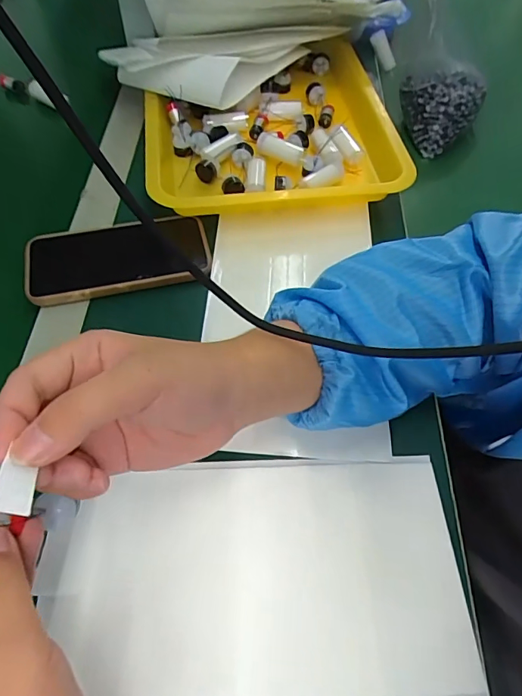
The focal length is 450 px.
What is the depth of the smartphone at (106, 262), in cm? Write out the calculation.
Edge pixels: (24, 274), (209, 247)
Real size across the line of sight: about 17.1 cm
Size in the image = sqrt((209 - 24)^2 + (274 - 247)^2) = 187 px
Distance = focal length * real size / size in the image = 450 * 17.1 / 187 = 41.1 cm
